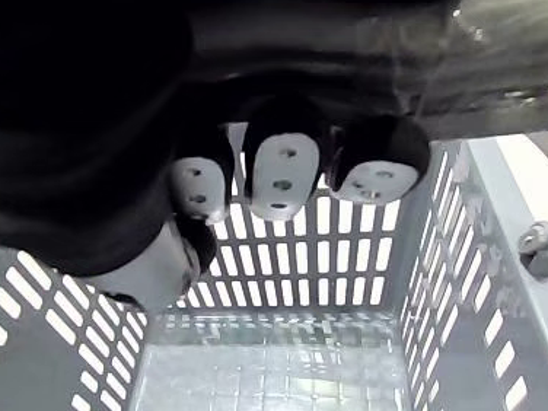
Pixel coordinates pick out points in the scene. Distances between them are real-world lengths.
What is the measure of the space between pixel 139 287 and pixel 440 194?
19.8 centimetres

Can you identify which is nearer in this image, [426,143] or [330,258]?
[426,143]

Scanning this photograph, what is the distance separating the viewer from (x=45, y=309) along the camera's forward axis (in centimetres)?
24.4

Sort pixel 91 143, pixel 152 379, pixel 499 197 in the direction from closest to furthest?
pixel 91 143 → pixel 499 197 → pixel 152 379

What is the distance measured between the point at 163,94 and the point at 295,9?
25mm

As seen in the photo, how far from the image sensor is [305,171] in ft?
0.281

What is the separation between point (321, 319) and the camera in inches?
14.54

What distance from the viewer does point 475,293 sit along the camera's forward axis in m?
0.196

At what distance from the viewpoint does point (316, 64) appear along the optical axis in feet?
0.249

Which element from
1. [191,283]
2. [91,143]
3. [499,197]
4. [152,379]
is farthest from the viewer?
[152,379]

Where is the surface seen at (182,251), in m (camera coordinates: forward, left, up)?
(0.094, 0.020, -0.010)

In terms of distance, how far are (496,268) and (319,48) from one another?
13.1cm

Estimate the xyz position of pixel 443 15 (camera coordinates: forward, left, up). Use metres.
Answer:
(0.074, -0.025, 0.029)

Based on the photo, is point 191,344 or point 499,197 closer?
point 499,197

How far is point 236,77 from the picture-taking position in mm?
78

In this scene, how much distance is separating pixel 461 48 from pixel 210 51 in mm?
39

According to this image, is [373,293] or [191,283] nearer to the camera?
[191,283]

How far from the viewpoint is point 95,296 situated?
0.325m

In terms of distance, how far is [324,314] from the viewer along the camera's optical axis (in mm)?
373

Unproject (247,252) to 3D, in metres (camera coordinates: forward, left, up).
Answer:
(0.368, 0.023, -0.040)

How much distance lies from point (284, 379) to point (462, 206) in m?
0.197

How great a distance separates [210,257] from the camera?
0.114m

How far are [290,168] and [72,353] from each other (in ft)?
0.841
